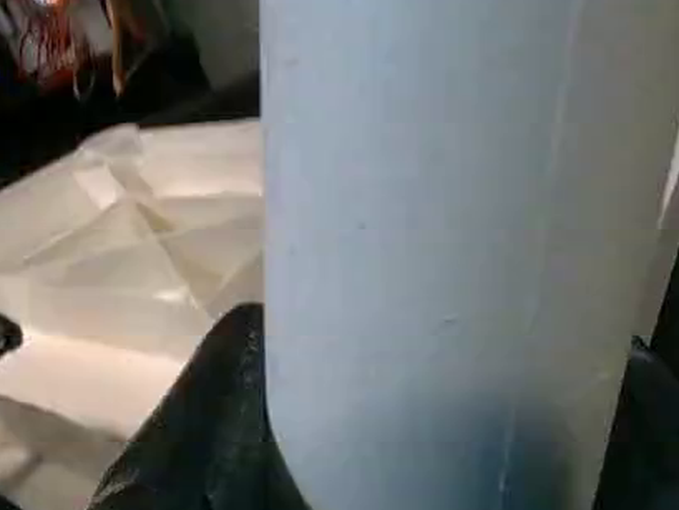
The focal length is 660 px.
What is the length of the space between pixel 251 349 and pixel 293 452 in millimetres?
15

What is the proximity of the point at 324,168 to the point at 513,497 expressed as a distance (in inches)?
1.36

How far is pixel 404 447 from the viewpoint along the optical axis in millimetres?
57

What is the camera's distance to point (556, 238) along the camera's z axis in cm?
5.1

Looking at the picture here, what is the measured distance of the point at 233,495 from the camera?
2.38 inches

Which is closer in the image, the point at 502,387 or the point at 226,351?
the point at 502,387

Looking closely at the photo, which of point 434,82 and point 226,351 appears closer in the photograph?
point 434,82

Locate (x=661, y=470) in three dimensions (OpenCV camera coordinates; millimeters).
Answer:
(30, 21, 59)

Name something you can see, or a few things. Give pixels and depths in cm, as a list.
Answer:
- tube (450,216): 5.1 cm

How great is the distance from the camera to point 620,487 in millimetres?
64

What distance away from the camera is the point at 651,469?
61mm

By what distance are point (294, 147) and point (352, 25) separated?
0.01 metres

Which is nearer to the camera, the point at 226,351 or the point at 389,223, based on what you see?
the point at 389,223

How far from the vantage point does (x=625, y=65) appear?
4.8 centimetres

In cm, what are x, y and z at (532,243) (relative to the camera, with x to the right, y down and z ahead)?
(1.5, -0.1, 5.1)

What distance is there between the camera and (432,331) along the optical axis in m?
0.05

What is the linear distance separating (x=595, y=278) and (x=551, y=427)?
0.047 feet

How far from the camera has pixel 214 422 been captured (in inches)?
2.55
